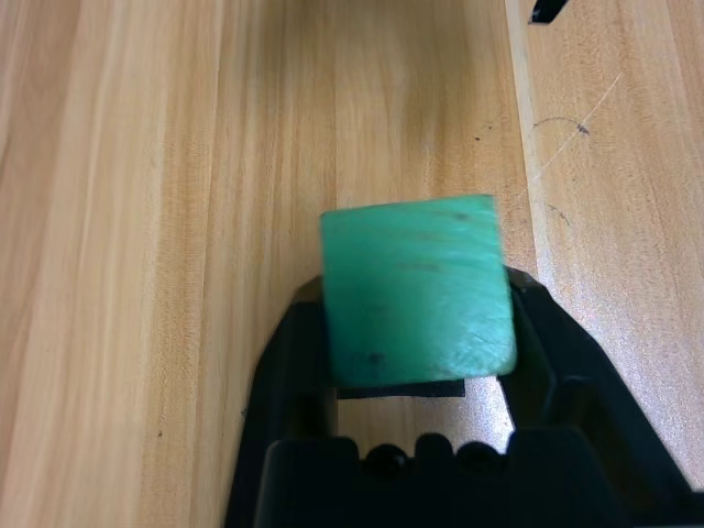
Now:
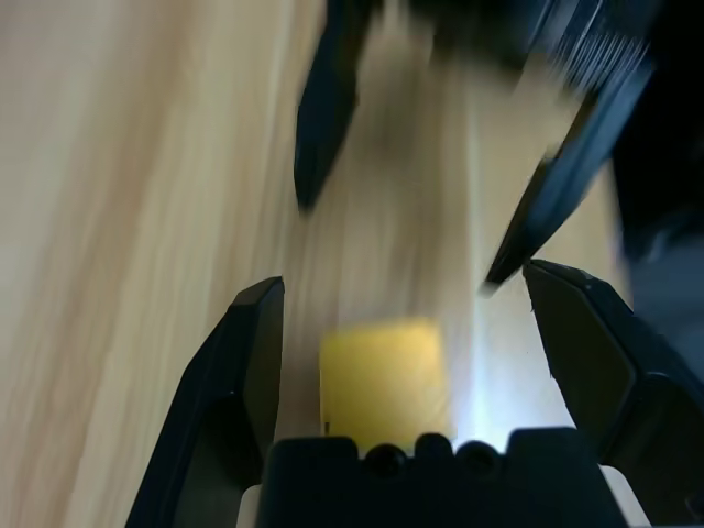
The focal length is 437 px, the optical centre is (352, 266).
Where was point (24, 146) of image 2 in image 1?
out of view
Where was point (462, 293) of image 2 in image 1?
[510, 162]
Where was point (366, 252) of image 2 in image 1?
[371, 121]
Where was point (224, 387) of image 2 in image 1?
on the gripper
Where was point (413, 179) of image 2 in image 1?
[428, 18]
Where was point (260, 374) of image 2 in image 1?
on the gripper
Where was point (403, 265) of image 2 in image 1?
[423, 133]
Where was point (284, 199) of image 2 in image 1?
[253, 64]
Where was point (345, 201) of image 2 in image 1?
[337, 57]
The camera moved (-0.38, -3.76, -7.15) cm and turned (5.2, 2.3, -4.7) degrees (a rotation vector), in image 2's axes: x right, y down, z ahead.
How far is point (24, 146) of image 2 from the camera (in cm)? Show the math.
Same point in image 1: out of view, so can't triangulate
Depth ≈ 30.5 cm
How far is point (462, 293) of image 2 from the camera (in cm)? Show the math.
Same point in image 1: (510, 162)
Lens distortion: small
With the camera's turn undone = (510, 162) rotated by (-5.2, -2.3, 4.7) degrees = (494, 216)
Parallax in y = 216 - 293 = -77 px
Pixels from centre = 216 - 266 = -50 px
Depth = (focal length · move down - pixels from centre · move ahead) / parallax = (437 · (-3.76) - (-50) · (-7.15)) / (-77) = (-1643.12 - 357.5) / (-77) = -2000.62 / (-77) = 26.0 cm
